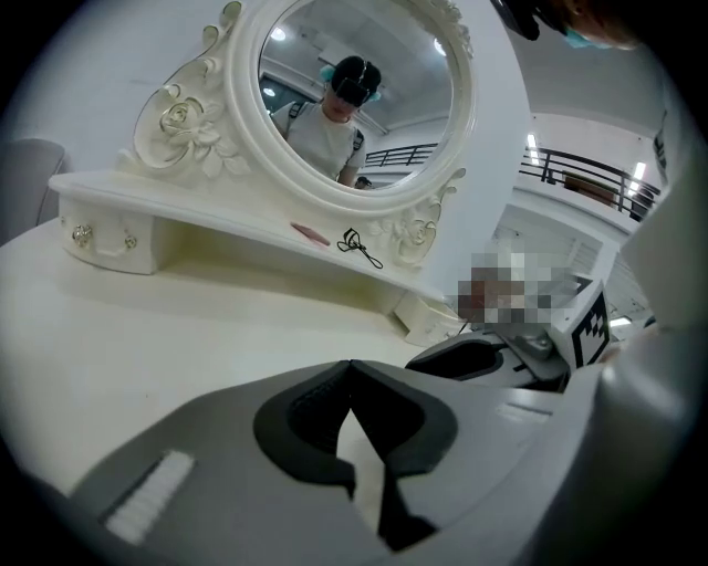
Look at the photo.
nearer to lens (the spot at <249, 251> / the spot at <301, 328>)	the spot at <301, 328>
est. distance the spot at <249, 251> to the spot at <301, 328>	6.2 in
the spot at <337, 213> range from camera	11.5 in
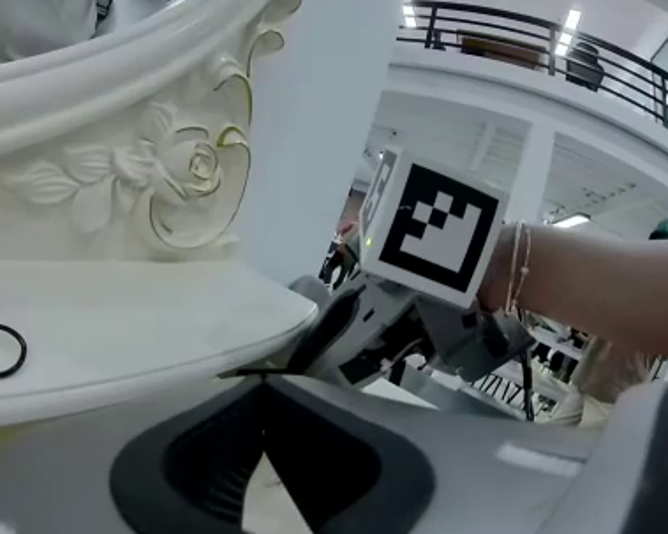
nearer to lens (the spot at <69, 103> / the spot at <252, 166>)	the spot at <69, 103>
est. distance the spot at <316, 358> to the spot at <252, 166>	9.7 in
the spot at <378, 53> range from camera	23.0 in
